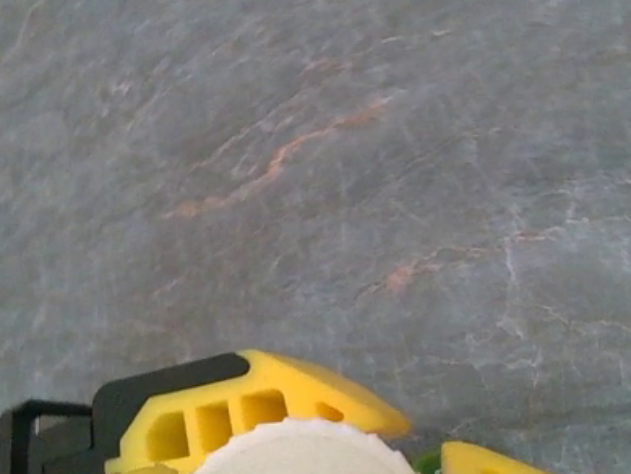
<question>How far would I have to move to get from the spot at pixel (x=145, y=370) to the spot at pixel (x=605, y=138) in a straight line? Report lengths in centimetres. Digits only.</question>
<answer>31.9</answer>
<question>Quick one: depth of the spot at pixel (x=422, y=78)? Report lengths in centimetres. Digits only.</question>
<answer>36.3</answer>
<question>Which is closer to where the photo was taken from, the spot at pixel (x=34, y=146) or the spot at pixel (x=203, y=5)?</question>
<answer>spot at pixel (x=203, y=5)</answer>
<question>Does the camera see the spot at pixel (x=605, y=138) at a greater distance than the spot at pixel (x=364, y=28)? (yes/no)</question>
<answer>no</answer>
